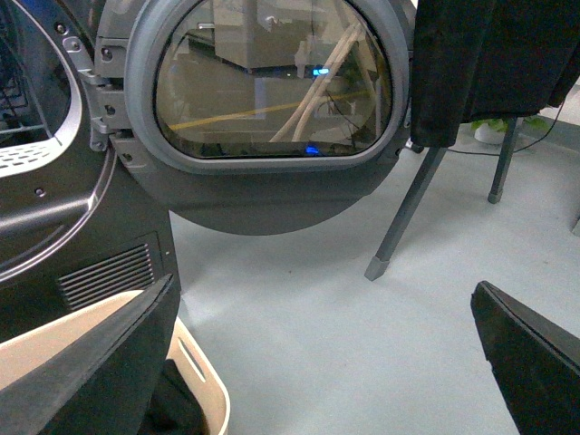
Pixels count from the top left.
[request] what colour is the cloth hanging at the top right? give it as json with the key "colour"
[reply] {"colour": "black"}
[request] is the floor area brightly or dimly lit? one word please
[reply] brightly
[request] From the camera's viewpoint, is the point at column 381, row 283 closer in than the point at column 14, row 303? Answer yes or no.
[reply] No.
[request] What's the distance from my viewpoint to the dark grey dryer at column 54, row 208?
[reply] Its depth is about 56.4cm.
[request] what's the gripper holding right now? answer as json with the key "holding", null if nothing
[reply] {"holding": null}
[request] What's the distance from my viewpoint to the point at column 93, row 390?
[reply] Depth: 6.4cm.
